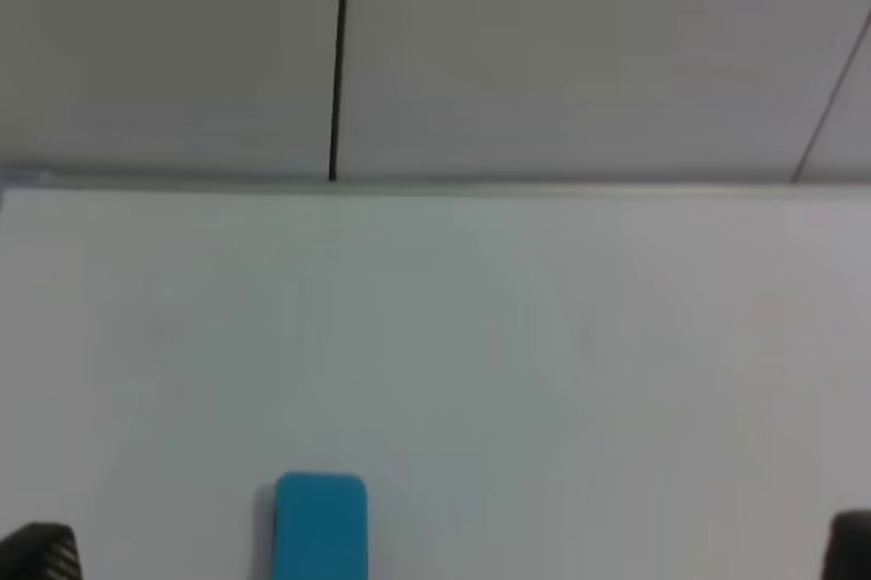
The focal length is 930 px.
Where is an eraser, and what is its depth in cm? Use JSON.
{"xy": [319, 570], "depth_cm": 42.9}
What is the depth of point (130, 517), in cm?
45.6
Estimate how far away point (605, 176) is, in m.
0.645
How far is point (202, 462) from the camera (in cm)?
48.3
